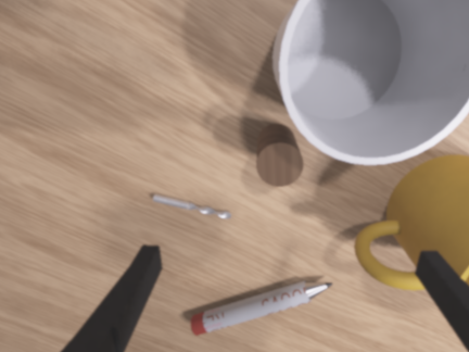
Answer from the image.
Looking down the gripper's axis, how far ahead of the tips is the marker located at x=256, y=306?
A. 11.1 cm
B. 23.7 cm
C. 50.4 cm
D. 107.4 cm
A
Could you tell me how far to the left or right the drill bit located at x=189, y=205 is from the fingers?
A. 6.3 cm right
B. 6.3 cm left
B
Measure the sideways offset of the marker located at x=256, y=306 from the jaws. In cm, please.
1.3 cm left
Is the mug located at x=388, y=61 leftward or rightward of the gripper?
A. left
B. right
B
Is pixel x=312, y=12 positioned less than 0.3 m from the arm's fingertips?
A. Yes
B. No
A
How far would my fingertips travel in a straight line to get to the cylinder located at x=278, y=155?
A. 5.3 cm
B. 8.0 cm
B
